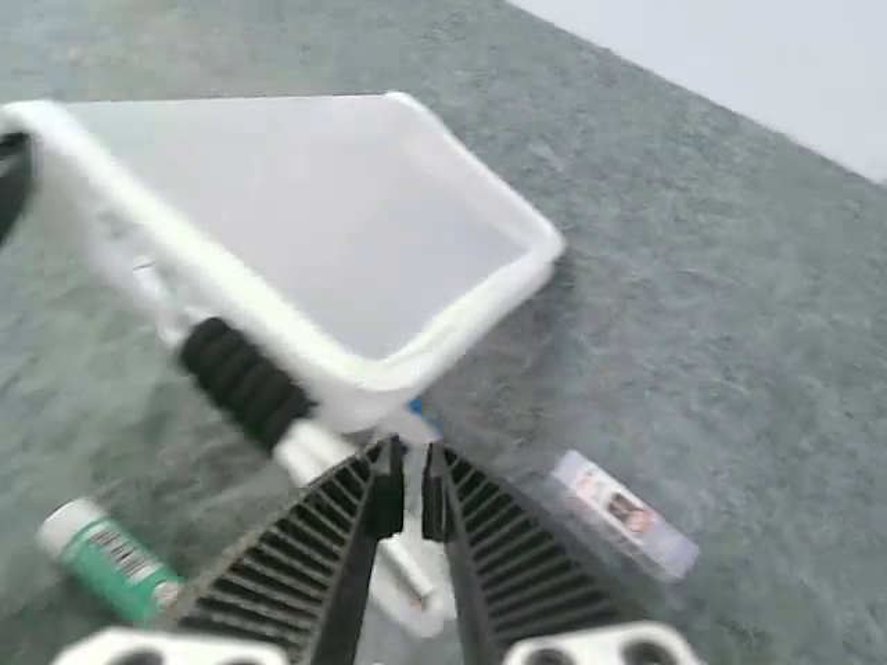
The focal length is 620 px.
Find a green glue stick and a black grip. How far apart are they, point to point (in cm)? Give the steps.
Green glue stick: at (106, 561), depth ≈ 21.9 cm
Black grip: at (250, 387), depth ≈ 17.7 cm
Offset in the image plane ≈ 9.1 cm
Depth offset = 21.9 − 17.7 = 4.2 cm
Distance = √(offset in the image plane² + depth offset²) = √(9.1² + 4.2²) = 10.0 cm
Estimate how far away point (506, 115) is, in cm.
45.9
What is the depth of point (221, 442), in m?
0.253
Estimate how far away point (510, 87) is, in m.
0.477
